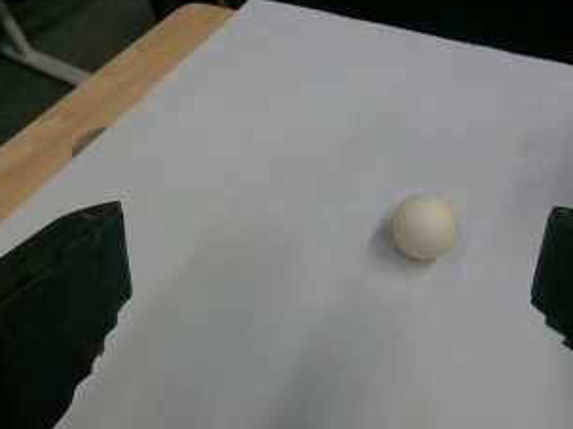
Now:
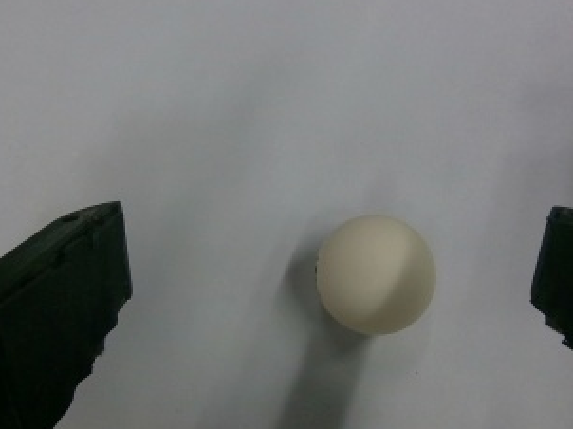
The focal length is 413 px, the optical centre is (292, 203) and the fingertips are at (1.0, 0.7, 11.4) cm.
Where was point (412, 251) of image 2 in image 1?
[447, 216]
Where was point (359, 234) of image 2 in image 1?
[416, 203]
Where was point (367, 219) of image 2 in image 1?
[420, 197]
